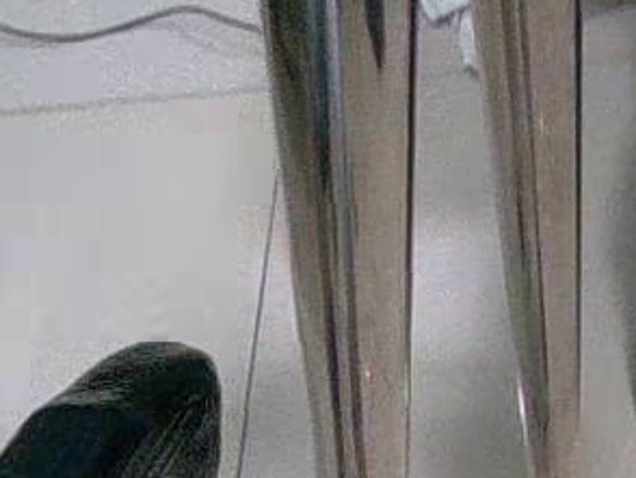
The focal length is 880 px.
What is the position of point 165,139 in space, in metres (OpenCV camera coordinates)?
(-0.163, -0.108, 1.006)

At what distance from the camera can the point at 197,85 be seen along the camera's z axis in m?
1.046

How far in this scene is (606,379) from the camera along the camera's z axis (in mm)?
724

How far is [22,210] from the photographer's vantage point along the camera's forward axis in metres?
0.995

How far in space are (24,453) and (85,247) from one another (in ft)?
2.935

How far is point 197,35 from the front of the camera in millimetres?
1098

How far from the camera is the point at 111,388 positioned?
0.084 metres

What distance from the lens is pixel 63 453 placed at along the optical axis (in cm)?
7.2

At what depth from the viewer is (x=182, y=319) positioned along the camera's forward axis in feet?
2.827

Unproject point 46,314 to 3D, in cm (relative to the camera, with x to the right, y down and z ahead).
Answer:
(-26.3, 7.6, 90.5)

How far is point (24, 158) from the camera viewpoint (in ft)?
3.418

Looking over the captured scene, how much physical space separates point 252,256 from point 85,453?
81.3 cm

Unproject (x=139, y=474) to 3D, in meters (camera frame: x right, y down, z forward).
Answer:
(-0.015, 0.020, 0.075)

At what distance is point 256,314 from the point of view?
0.844 m
